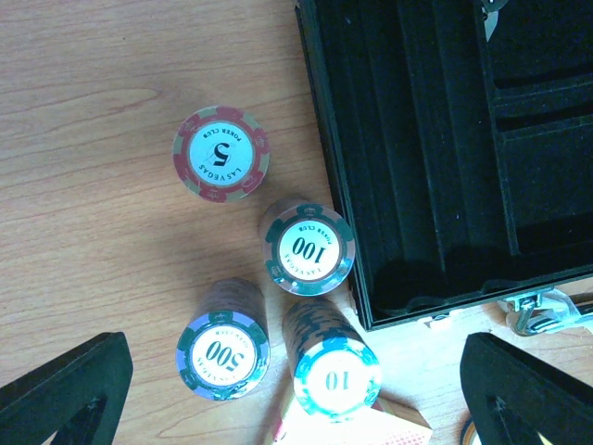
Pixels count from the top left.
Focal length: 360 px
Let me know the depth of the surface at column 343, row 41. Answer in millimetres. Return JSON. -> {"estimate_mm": 209}
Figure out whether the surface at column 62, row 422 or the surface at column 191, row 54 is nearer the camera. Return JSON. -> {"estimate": "surface at column 62, row 422"}
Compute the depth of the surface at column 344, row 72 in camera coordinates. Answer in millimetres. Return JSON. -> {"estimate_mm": 210}
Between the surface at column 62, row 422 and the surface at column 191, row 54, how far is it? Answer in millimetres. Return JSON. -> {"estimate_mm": 198}
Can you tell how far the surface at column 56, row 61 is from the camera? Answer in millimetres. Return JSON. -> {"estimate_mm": 204}
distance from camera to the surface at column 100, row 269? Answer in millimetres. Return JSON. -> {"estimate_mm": 214}
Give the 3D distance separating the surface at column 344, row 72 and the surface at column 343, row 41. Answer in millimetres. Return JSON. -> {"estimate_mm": 18}
